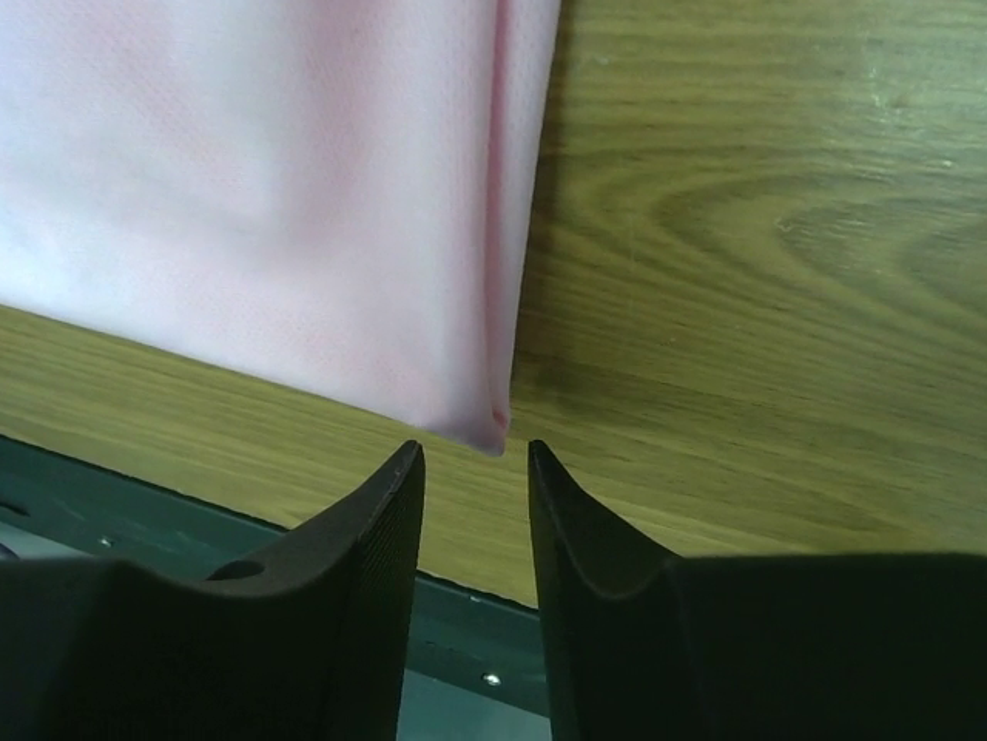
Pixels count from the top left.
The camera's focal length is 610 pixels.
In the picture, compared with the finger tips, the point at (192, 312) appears higher.
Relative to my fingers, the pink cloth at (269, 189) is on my left.
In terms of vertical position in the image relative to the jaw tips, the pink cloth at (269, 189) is further up.
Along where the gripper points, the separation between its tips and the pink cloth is 0.03m.
